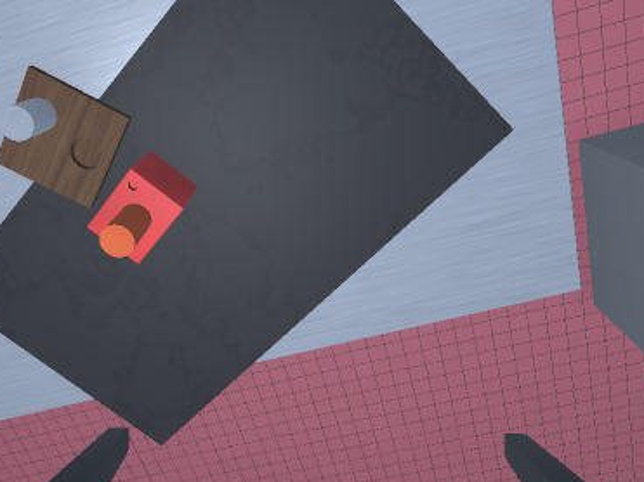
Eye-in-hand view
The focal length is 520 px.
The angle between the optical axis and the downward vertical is 23°.
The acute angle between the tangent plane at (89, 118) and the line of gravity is 90°.
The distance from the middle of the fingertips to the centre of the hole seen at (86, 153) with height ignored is 0.235 m.
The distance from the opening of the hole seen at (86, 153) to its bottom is 0.009 m.
